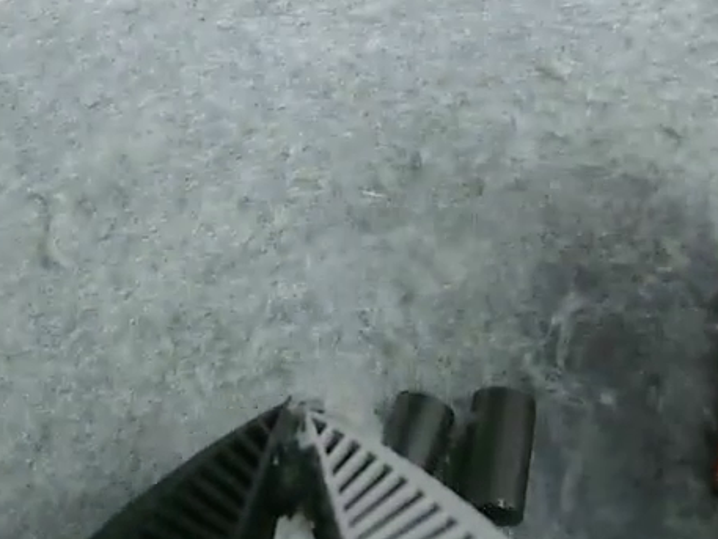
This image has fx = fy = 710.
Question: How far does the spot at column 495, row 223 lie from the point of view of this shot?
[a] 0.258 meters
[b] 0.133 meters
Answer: a

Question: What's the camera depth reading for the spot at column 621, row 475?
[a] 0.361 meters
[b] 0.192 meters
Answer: b

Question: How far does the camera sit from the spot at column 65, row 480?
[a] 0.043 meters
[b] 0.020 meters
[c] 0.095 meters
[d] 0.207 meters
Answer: d

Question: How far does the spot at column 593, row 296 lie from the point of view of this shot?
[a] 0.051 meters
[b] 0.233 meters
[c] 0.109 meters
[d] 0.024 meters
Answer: b

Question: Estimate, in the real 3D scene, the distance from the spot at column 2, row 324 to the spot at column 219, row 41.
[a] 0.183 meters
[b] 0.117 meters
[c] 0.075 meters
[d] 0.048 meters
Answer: a

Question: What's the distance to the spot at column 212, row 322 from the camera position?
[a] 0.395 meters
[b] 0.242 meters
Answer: b

